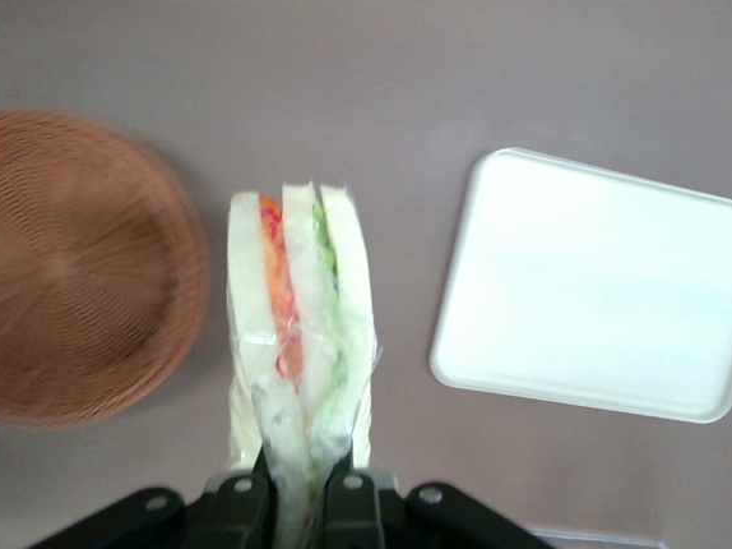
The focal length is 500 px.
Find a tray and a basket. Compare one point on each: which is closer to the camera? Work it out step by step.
Tray: pixel (608, 287), depth ≈ 56.3 cm
Basket: pixel (75, 268), depth ≈ 48.9 cm
Depths: 48.9 < 56.3
Answer: basket
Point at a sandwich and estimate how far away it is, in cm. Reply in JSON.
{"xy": [300, 333], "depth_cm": 14.0}
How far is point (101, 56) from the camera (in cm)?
47.6
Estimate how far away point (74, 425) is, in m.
0.523
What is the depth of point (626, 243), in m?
0.558
